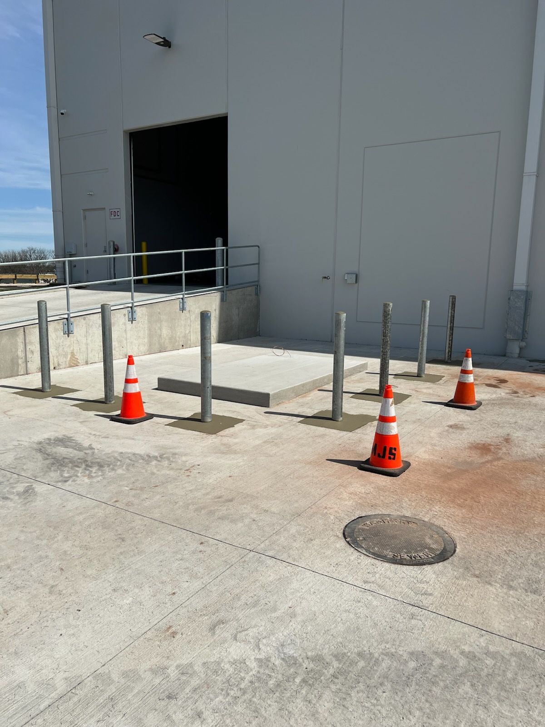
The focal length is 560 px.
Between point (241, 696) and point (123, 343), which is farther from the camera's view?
point (123, 343)

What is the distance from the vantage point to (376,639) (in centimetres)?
251

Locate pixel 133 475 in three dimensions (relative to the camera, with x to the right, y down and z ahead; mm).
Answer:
(-1120, 901, 4496)

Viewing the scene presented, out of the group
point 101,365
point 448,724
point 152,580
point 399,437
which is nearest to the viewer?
point 448,724

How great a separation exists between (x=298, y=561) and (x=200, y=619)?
0.73 m

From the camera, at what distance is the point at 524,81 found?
10.6 metres

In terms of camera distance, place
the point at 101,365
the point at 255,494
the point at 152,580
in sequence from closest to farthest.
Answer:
1. the point at 152,580
2. the point at 255,494
3. the point at 101,365

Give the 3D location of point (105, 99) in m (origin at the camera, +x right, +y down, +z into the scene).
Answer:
(-4.83, -7.62, 16.16)

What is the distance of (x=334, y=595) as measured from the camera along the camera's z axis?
2844 mm

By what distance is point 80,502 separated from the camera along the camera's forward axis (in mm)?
3975

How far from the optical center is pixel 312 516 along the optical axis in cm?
376

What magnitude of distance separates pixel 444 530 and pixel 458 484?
895 mm

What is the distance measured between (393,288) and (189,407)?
7.13 meters

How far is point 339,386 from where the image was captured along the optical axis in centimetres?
611

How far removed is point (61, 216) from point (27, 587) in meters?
16.8

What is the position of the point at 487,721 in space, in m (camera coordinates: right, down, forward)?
(0.79, 1.32, 2.06)

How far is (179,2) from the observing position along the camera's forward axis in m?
14.4

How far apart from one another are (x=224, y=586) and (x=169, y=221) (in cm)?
1973

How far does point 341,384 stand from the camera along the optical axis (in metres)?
6.09

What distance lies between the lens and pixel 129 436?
555 centimetres

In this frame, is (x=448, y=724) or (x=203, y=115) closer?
(x=448, y=724)

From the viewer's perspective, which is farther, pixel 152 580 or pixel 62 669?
pixel 152 580

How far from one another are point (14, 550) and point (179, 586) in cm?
110
